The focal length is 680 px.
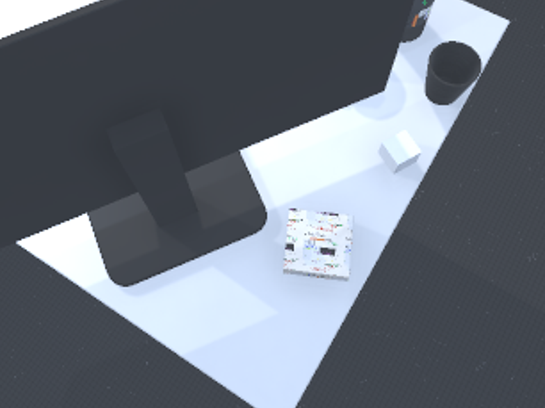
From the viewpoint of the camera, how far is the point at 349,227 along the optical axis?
2.820 ft

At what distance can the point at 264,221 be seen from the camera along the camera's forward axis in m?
0.880

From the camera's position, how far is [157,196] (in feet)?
2.537

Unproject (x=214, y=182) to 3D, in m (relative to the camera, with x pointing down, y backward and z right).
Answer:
(-0.028, -0.895, -0.076)

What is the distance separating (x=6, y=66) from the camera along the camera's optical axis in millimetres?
476

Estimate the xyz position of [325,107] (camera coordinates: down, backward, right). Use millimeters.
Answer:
(-116, -814, 64)

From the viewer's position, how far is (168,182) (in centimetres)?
74.7

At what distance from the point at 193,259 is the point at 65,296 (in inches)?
28.86

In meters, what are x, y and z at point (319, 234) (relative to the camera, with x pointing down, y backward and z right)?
(0.036, -0.857, 0.058)

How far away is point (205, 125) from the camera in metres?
0.717

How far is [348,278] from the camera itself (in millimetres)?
851

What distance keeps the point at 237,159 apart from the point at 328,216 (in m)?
0.144

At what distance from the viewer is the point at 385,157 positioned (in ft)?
2.957

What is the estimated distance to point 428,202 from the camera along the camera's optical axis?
1558 millimetres

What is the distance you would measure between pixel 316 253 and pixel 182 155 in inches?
8.29
